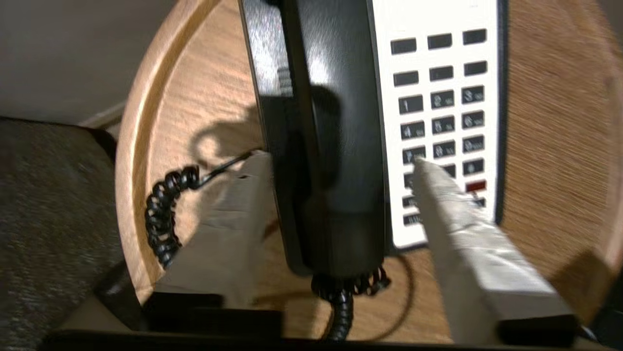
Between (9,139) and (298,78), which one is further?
(9,139)

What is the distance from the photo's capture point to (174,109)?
21.7cm

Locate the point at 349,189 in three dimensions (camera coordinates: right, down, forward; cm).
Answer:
(2.0, 0.6, 17.2)

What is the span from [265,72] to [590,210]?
31.3 cm

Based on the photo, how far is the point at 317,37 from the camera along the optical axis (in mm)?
154

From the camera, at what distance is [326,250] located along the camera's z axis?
0.182m

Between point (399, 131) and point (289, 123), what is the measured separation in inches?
2.62

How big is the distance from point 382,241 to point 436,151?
0.066 meters

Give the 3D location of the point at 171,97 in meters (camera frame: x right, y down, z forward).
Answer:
(-0.097, -0.056, 0.216)

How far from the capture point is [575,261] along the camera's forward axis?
0.285 metres

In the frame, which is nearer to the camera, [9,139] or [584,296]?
[584,296]

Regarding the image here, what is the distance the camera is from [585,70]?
0.260m

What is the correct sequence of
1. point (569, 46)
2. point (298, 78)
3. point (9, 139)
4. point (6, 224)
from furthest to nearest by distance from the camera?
point (9, 139) > point (6, 224) > point (569, 46) > point (298, 78)

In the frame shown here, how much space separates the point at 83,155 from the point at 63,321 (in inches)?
13.37

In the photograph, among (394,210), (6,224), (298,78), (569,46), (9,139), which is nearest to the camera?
(298,78)

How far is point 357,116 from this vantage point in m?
0.167

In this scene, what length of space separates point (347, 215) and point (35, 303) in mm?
350

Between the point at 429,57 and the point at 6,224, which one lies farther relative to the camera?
the point at 6,224

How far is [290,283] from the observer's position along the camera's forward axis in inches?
9.61

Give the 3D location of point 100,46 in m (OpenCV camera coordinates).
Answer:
(-0.280, -0.175, 0.413)

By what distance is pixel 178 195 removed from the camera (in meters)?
0.214

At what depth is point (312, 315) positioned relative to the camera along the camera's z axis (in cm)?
25.1

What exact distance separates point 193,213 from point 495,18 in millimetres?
229
